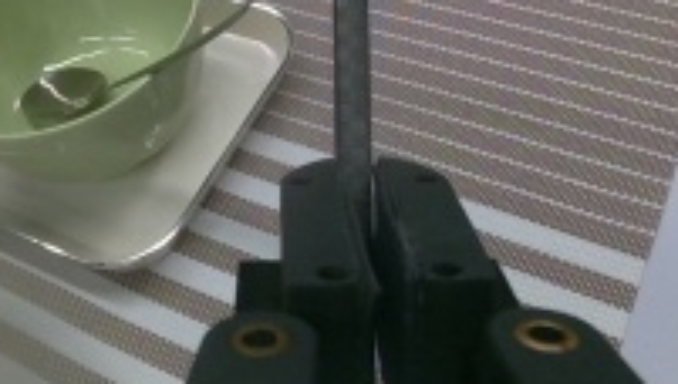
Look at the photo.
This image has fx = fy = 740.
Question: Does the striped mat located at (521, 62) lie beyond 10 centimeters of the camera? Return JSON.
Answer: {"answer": true}

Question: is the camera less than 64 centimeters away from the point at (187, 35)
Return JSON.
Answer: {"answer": true}

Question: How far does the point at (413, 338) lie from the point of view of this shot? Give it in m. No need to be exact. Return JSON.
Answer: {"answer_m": 0.08}

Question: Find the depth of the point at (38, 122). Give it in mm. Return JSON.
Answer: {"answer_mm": 322}

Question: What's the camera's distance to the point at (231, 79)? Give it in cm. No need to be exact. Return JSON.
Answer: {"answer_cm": 34}

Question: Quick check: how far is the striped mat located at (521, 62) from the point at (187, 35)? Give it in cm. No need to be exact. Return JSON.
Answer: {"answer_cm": 15}

